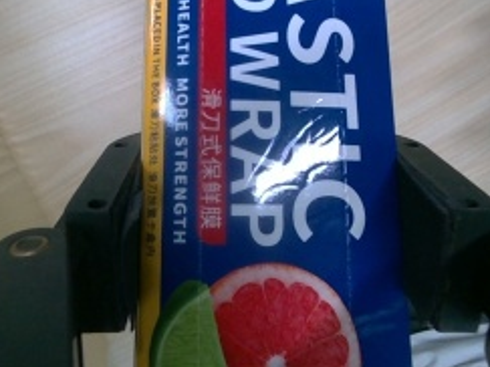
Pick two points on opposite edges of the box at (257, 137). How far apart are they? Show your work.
Real size: about 5.2 cm
Opposite edges: (144, 137), (394, 137)
Size in pixels = 394 - 144 = 250 px
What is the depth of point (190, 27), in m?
0.093
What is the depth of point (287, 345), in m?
0.079
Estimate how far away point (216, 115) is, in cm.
8.9
